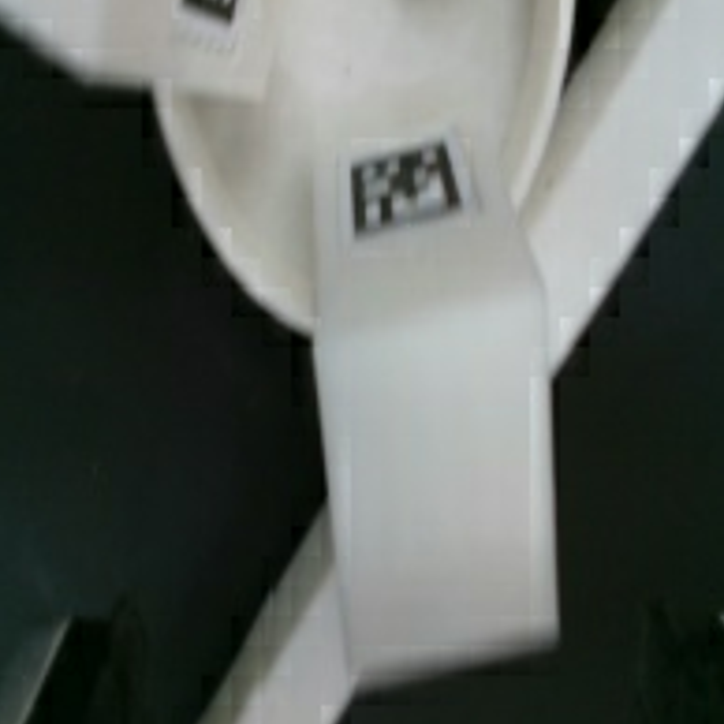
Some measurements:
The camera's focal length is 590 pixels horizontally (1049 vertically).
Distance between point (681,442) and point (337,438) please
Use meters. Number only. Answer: 0.146
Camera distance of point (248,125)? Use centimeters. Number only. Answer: 16.1
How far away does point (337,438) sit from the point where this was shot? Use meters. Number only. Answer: 0.092
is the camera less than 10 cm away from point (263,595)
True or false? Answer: false
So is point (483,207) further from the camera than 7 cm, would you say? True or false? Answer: true
